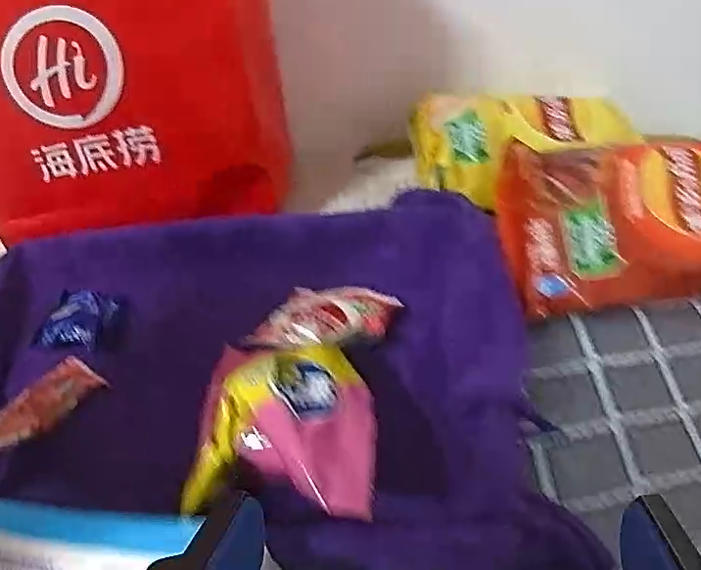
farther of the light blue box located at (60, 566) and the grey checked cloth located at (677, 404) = the grey checked cloth
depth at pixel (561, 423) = 11.0 in
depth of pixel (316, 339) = 11.9 in
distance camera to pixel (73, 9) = 11.4 in
